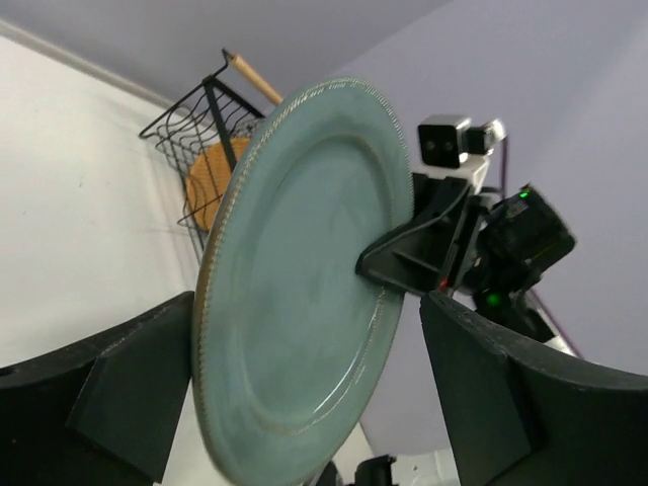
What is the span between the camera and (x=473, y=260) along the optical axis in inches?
14.06

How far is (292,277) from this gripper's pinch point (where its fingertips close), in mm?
57

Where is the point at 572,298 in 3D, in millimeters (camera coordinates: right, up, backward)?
(451, -90, -720)

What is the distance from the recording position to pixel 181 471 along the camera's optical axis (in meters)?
0.431

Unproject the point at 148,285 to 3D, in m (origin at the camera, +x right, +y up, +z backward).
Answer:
(-0.230, -0.046, -0.508)

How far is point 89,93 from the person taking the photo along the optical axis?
1.859ft

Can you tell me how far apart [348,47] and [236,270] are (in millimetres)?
828

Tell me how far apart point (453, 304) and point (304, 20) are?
29.42 inches

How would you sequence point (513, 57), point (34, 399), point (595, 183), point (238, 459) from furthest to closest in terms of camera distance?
point (513, 57), point (595, 183), point (238, 459), point (34, 399)

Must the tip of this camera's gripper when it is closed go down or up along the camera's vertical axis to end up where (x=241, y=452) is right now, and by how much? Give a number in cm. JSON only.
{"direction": "down", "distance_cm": 7.1}

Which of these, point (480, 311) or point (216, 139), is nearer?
point (480, 311)

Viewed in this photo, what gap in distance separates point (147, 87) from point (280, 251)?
2.194 ft

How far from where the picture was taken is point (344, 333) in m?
0.265

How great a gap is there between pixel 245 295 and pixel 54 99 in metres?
0.501

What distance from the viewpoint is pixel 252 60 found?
2.512ft

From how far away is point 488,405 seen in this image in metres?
0.086

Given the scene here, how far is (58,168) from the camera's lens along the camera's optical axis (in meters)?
0.457

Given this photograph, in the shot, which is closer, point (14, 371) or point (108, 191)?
point (14, 371)

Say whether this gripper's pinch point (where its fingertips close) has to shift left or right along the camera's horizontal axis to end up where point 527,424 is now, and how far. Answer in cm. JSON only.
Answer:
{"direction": "right", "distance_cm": 4.1}

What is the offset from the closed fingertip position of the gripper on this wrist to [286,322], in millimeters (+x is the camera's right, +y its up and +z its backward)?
(-15, -22, -57)

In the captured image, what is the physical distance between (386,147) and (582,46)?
70.5 centimetres

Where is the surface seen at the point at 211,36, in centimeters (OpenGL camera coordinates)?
(-19.7, 36.0, -66.8)

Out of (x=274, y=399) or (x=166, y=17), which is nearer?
(x=274, y=399)

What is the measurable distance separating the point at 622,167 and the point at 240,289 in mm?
786

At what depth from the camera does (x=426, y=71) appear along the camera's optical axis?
2.748ft

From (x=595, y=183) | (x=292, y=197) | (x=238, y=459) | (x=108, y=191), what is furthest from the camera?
(x=595, y=183)

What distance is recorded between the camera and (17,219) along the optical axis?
38.5 centimetres
